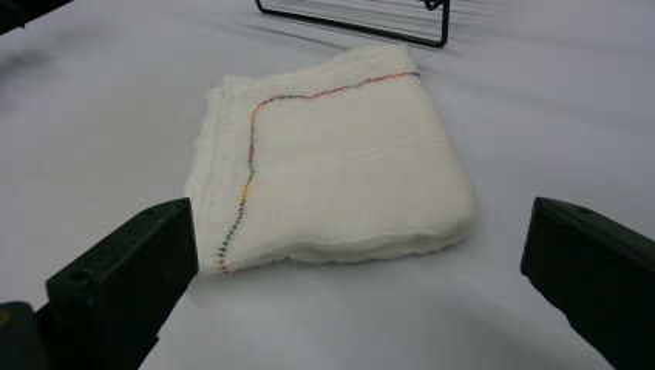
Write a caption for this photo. A folded cloth with multicoloured stitching lies on a pale surface between two gripper fingers.
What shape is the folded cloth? Roughly square
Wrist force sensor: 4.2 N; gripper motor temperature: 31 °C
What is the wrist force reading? 4.2 N
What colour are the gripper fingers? The gripper fingers are black.
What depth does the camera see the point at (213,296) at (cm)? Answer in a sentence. In camera coordinates, the point at (213,296) has a depth of 15.0 centimetres.
